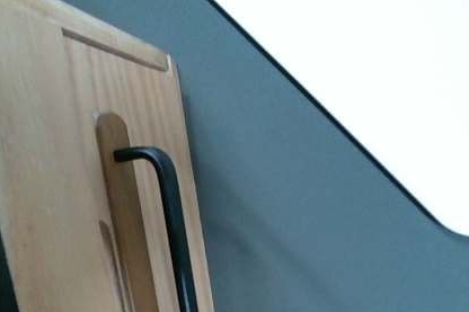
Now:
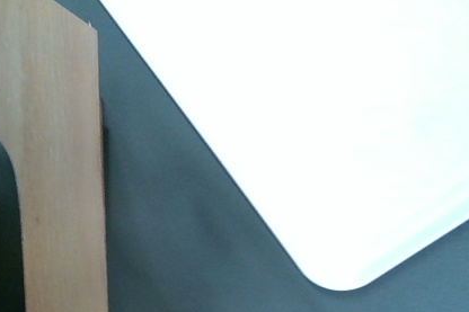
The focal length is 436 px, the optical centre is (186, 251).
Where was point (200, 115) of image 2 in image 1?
[300, 63]
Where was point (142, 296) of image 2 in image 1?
[251, 270]
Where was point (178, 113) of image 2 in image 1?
[273, 65]
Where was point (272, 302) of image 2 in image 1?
[402, 258]
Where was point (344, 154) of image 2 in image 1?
out of view
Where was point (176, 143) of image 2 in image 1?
[274, 99]
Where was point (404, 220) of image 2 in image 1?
out of view
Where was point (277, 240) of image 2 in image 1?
[404, 190]
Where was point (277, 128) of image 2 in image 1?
[396, 65]
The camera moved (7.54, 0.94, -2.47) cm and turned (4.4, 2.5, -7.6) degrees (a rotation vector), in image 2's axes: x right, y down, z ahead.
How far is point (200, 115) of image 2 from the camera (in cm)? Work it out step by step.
Match in image 1: (300, 63)
Lens distortion: small
Without the rotation = (300, 63) rotated by (-4.4, -2.5, 7.6) degrees = (298, 118)
Disparity in x = 298 − 200 = 98 px
Pixels from centre = 298 − 186 = 112 px
Depth = (focal length × move right − pixels from centre × move ahead) / disparity = (436 × 7.54 − 112 × (-2.47)) / 98 = (3287.44 − (-276.64)) / 98 = 3564.08 / 98 = 36.4 cm
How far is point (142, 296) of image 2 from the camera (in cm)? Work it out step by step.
Match in image 1: (251, 270)
Lens distortion: small
Without the rotation = (251, 270) rotated by (-4.4, -2.5, 7.6) degrees = (227, 311)
Disparity in x = 227 − 142 = 85 px
Pixels from centre = 227 − 186 = 41 px
Depth = (focal length × move right − pixels from centre × move ahead) / disparity = (436 × 7.54 − 41 × (-2.47)) / 85 = (3287.44 − (-101.27)) / 85 = 3388.71 / 85 = 39.9 cm
